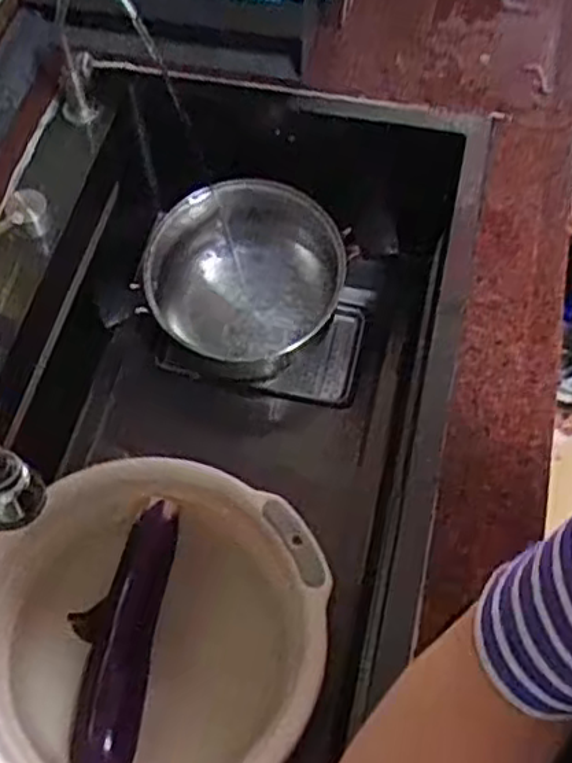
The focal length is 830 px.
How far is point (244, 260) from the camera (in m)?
0.85
